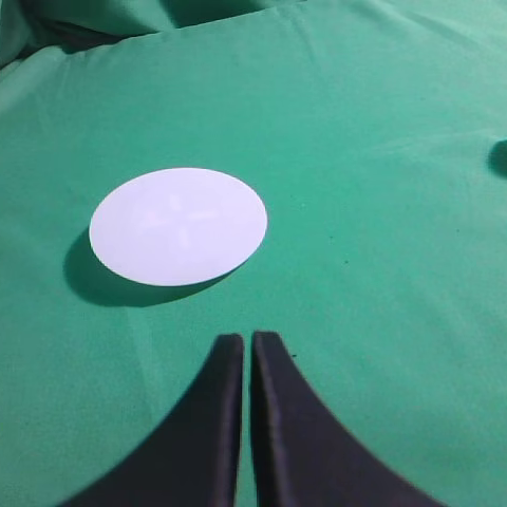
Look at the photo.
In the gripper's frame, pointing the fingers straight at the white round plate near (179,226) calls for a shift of 44 mm left and 45 mm down.
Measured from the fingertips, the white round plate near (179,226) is 230 mm away.
